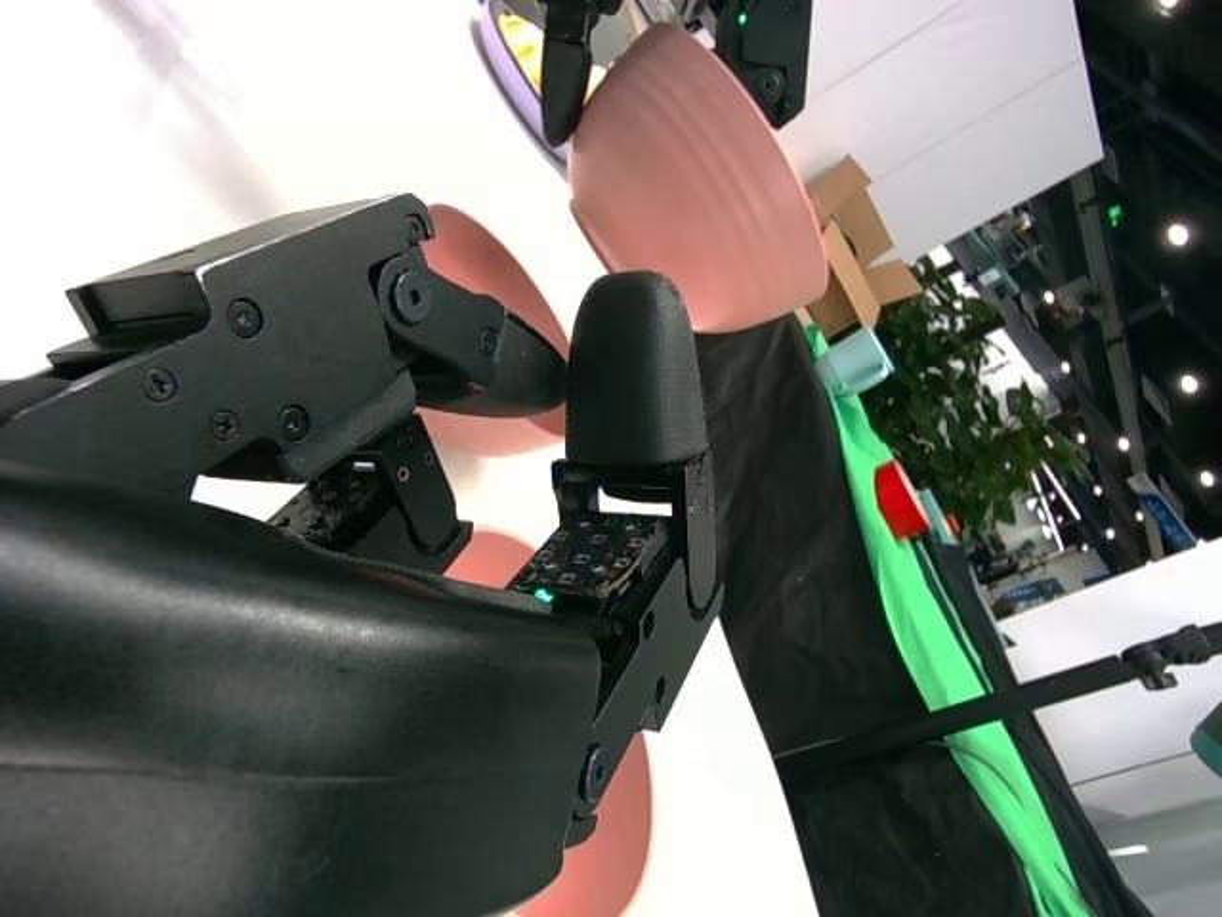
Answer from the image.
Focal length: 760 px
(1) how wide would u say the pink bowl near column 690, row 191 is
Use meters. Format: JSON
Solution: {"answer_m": 0.077}
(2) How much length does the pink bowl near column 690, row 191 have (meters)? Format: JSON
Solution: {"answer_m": 0.110}
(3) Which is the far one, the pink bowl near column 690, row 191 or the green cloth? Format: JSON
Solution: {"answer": "green cloth"}
